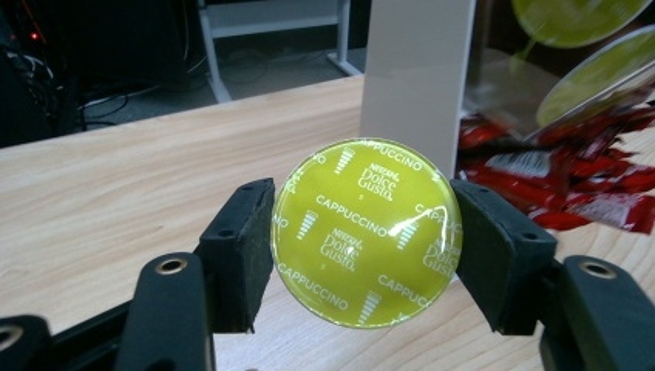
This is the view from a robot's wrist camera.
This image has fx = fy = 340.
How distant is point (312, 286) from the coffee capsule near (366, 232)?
Roughly 2.0 cm
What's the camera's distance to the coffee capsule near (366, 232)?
Roughly 8.4 cm
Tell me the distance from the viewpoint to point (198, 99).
Roughly 162.8 cm
